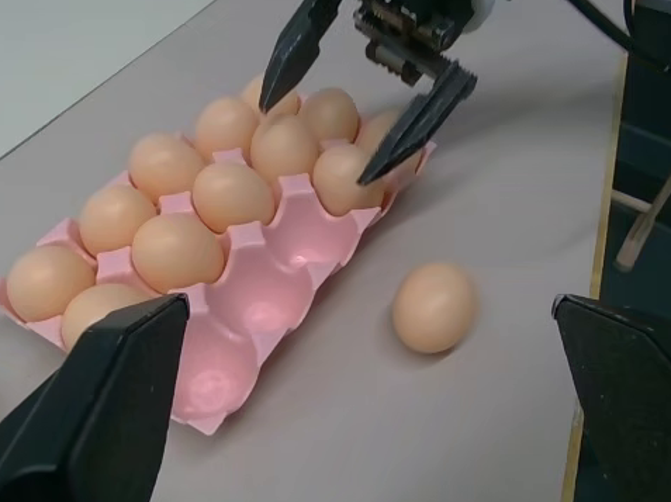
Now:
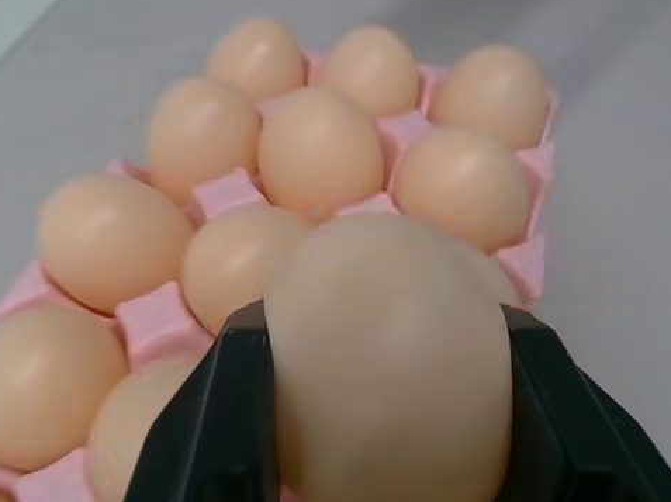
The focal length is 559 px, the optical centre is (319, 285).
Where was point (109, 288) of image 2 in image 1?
[158, 188]
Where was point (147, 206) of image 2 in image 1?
[186, 155]
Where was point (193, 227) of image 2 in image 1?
[207, 172]
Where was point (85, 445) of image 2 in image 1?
[131, 244]
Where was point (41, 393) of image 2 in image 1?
[118, 218]
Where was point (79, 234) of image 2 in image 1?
[151, 159]
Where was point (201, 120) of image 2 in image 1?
[227, 120]
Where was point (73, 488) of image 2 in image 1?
[121, 261]
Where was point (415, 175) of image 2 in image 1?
[321, 166]
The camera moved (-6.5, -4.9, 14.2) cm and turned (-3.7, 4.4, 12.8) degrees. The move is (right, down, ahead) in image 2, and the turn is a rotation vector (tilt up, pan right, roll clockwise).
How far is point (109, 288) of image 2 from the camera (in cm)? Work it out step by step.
In image 1: (158, 188)
Lens distortion: small
Corrected for the turn = (158, 188) rotated by (3.7, -4.4, -12.8) degrees = (86, 192)
Disparity in y = 192 - 288 = -96 px
Pixels from centre = 192 - 285 = -93 px
Depth = (focal length * move down - pixels from centre * move ahead) / disparity = (559 * (-4.9) - (-93) * 14.2) / (-96) = (-2739.1 - (-1320.6)) / (-96) = -1418.5 / (-96) = 14.8 cm
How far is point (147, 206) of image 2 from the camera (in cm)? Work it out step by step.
In image 1: (186, 155)
Lens distortion: small
Corrected for the turn = (186, 155) rotated by (3.7, -4.4, -12.8) degrees = (107, 152)
Disparity in y = 152 - 206 = -54 px
Pixels from centre = 152 - 285 = -133 px
Depth = (focal length * move down - pixels from centre * move ahead) / disparity = (559 * (-4.9) - (-133) * 14.2) / (-54) = (-2739.1 - (-1888.6)) / (-54) = -850.5 / (-54) = 15.8 cm
